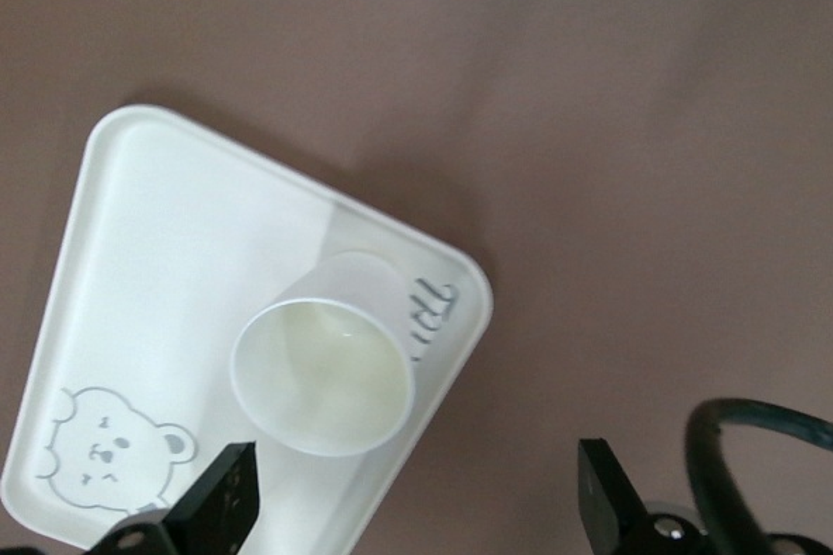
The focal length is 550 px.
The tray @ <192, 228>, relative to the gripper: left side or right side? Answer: From what I can see, left.
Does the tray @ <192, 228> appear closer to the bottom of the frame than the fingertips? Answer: No.
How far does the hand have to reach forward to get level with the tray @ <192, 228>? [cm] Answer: About 13.3 cm, forward only.
